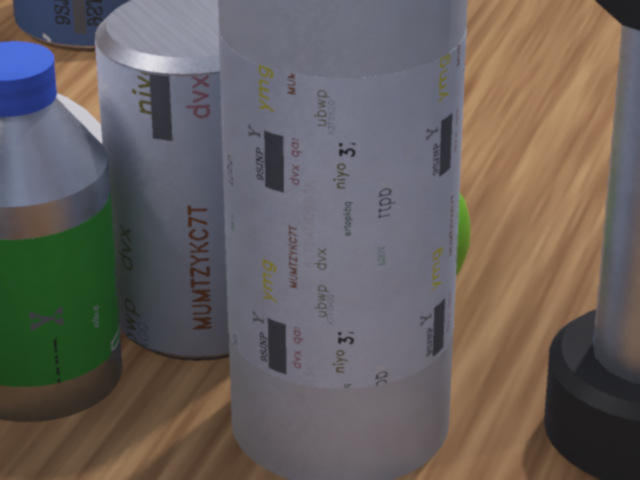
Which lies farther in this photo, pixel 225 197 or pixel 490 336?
pixel 490 336

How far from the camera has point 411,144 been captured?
0.549 metres

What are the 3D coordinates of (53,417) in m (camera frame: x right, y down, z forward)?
(-0.093, 0.062, 0.639)

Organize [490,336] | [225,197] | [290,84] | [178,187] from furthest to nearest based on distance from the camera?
[490,336]
[178,187]
[225,197]
[290,84]

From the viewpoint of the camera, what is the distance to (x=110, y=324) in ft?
2.107

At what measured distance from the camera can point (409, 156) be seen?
55.0cm

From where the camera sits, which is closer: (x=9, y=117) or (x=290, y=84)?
(x=290, y=84)

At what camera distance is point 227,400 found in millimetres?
650

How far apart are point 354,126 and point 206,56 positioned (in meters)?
0.090

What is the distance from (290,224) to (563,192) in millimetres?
247

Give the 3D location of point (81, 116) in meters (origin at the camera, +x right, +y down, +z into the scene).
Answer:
(-0.103, -0.054, 0.794)

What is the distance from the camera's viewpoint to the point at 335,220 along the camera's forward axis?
0.555m

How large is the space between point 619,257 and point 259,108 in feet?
0.415

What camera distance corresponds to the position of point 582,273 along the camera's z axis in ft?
2.371

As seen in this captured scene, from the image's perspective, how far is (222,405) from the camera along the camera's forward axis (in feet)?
2.123

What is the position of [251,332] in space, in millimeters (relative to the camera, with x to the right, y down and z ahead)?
(-22, 30, 592)

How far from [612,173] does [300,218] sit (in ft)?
0.329

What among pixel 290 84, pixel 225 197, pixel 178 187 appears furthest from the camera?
pixel 178 187

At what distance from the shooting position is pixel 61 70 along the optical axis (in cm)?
88.3

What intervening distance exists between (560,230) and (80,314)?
0.222 m

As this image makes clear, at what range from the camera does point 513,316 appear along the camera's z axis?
69.6 centimetres
